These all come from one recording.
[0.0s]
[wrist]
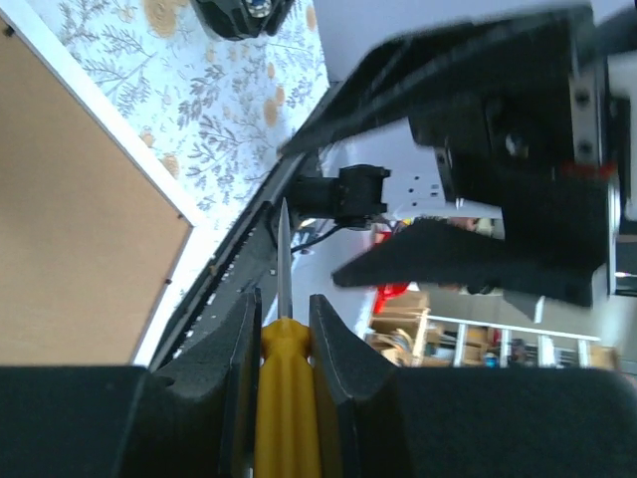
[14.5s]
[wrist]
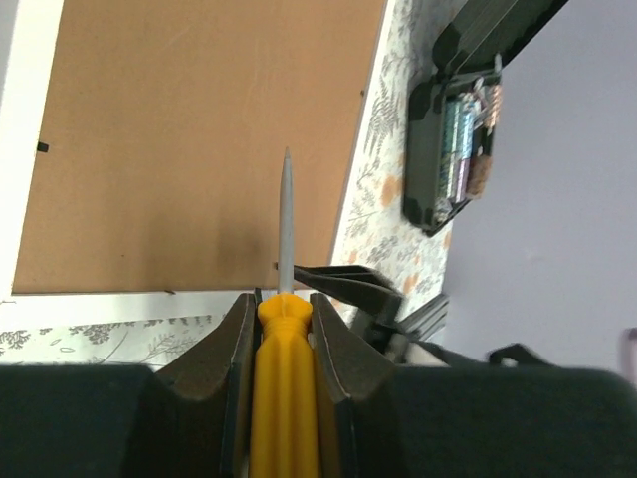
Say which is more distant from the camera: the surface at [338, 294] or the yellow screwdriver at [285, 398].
surface at [338, 294]
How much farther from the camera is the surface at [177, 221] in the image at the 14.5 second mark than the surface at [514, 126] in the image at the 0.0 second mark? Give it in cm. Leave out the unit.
9.2
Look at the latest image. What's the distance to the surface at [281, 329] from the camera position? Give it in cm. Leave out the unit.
10.9
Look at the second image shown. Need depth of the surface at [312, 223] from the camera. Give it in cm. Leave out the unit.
42.1
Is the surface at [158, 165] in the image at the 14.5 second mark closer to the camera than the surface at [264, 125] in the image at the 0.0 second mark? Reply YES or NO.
YES
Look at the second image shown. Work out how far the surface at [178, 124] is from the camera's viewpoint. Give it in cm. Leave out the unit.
26.7
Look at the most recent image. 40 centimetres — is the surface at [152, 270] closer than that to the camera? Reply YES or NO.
YES
